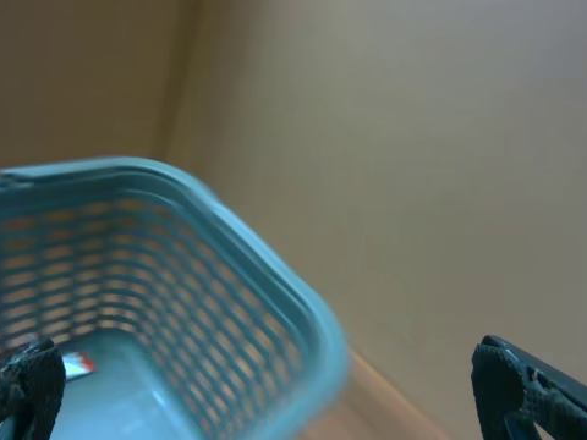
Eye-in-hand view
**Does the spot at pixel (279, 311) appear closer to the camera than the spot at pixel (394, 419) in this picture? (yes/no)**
yes

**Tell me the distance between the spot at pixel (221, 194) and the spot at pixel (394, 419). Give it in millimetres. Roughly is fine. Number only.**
501

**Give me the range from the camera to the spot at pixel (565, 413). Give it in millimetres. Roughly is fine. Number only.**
68

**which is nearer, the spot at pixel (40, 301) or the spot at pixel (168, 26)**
spot at pixel (40, 301)

